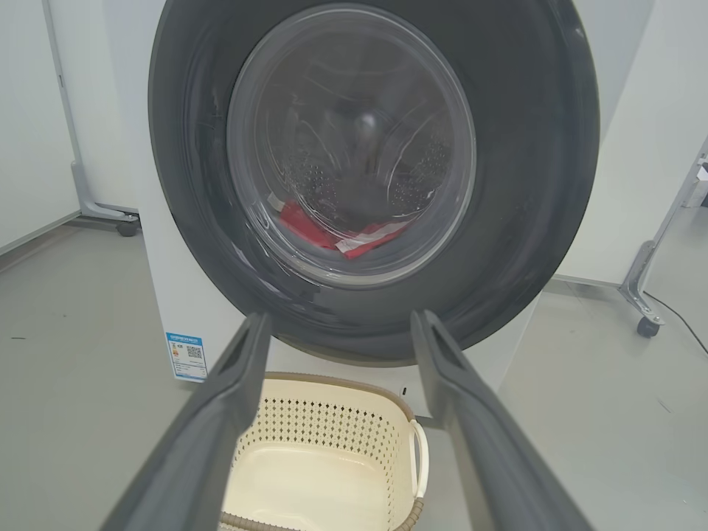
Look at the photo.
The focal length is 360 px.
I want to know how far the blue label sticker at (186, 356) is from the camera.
From the lens, the blue label sticker at (186, 356) is about 57.3 cm away.

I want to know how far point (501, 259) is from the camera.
From the lens, point (501, 259) is about 38.6 cm away.

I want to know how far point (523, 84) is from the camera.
From the lens, point (523, 84) is about 32.1 cm away.

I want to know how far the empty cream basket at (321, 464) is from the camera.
From the lens, the empty cream basket at (321, 464) is about 51.4 cm away.

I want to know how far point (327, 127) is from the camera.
From the lens, point (327, 127) is about 43.2 cm away.

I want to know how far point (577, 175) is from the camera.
From the lens, point (577, 175) is about 31.3 cm away.

